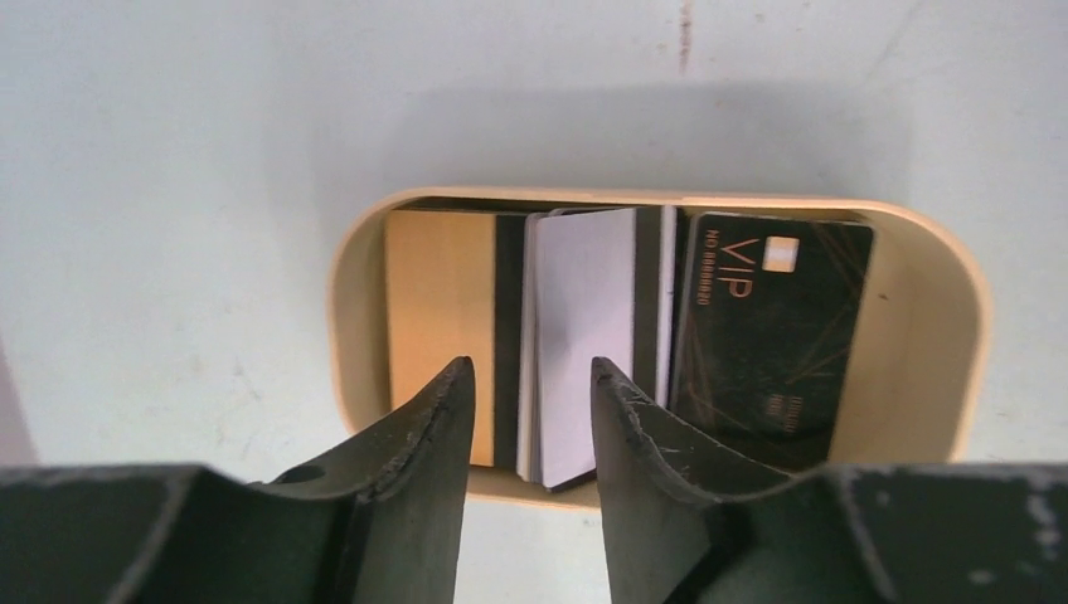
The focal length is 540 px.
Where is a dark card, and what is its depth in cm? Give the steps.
Pixel: (772, 269)
Endpoints: (678, 324), (850, 350)
Apparent size = √((850 − 678)² + (350 − 324)²) = 174 px
Real size ≈ 5.5 cm
Depth = focal length × real size ÷ apparent size = 540 × 5.5 ÷ 174 = 17.1 cm
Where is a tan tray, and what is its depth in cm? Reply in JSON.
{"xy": [921, 342], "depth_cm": 17.5}
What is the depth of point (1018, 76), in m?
0.162
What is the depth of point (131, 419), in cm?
25.5
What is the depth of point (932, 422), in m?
0.171
